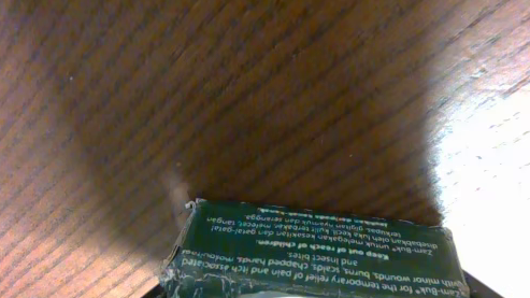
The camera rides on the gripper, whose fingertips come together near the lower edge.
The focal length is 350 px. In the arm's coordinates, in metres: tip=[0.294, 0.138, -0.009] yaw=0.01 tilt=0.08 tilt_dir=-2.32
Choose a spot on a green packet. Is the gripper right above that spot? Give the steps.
Green packet: pixel (298, 284)
Where the gripper would land: (303, 280)
Gap right in the picture ≈ 0.001 m
Gap up in the picture ≈ 0.027 m
Picture right, in the arm's axes = (cos(yaw), sin(yaw)) = (cos(0.01), sin(0.01)) = (1.000, 0.010)
Picture up, in the arm's axes = (-sin(yaw), cos(yaw)) = (-0.010, 1.000)
Move = gap right · picture right + gap up · picture up = 0.001 · (1.000, 0.010) + 0.027 · (-0.010, 1.000) = (0.001, 0.027) m
New position = tip + move = (0.294, 0.138) + (0.001, 0.027) = (0.295, 0.165) m
Distance to move = √(0.001² + 0.027²) = 0.027 m
Lined up (within 0.02 m)? 0.027 ≥ 0.02, so no
